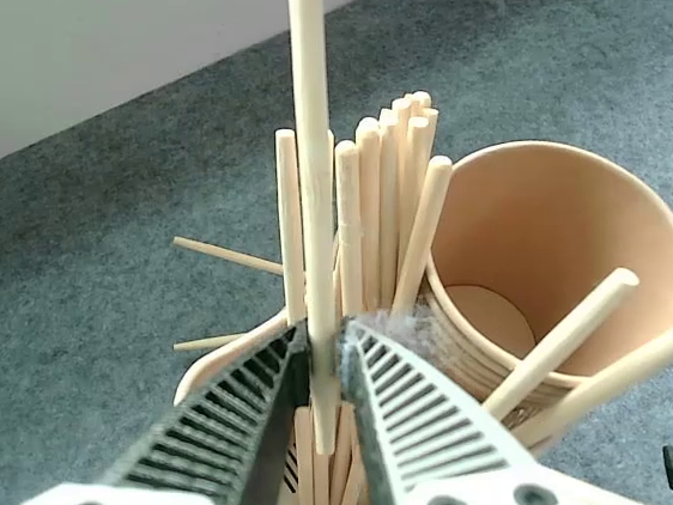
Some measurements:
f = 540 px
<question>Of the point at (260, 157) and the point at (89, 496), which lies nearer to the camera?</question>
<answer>the point at (89, 496)</answer>
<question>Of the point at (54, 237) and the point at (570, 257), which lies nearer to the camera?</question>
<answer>the point at (570, 257)</answer>
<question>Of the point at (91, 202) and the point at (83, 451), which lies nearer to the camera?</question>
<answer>the point at (83, 451)</answer>
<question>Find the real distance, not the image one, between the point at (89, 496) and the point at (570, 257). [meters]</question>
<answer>~0.161 m</answer>
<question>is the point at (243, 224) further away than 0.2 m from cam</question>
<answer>yes</answer>
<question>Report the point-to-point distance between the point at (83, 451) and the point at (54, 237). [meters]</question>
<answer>~0.142 m</answer>
